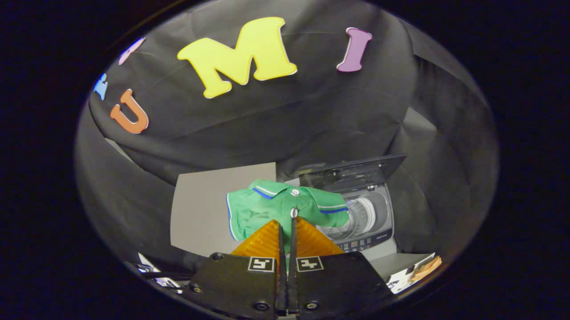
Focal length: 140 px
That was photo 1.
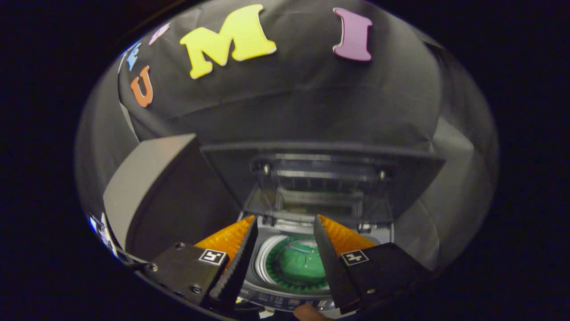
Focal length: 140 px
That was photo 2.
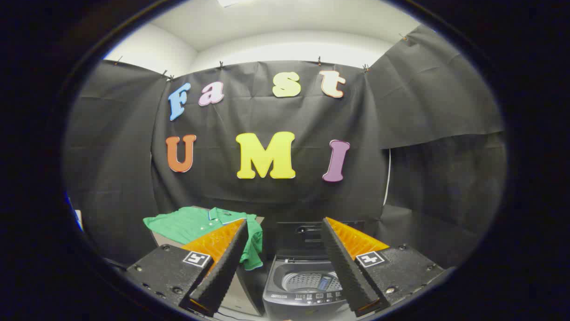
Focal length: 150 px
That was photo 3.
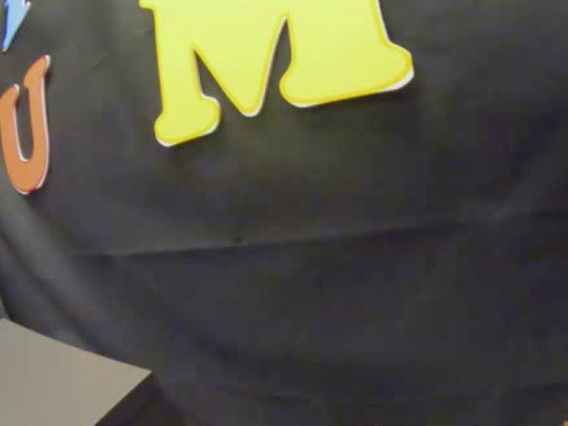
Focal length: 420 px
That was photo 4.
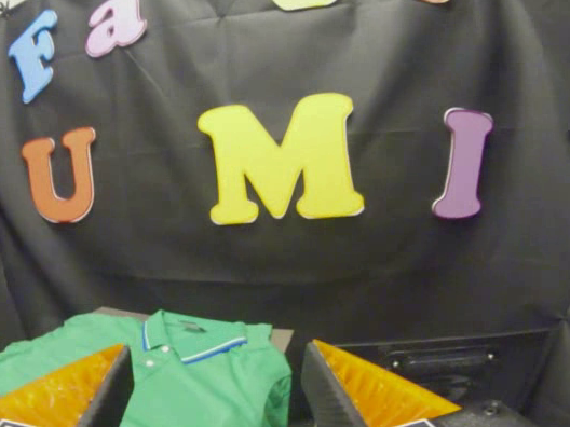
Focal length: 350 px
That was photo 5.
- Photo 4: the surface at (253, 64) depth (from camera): 46.8 cm
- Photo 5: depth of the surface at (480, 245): 77.6 cm
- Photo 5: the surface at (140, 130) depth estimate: 79.0 cm
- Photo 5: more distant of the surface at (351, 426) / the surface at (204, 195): The surface at (204, 195)
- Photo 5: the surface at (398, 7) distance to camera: 65.7 cm
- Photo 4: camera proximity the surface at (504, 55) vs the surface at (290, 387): The surface at (504, 55)
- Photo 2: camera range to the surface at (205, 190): 26.2 cm
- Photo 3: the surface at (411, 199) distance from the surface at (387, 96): 69.8 cm
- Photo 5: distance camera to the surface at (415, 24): 66.2 cm
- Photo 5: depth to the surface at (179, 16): 71.9 cm
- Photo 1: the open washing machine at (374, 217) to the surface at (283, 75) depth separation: 6.7 cm
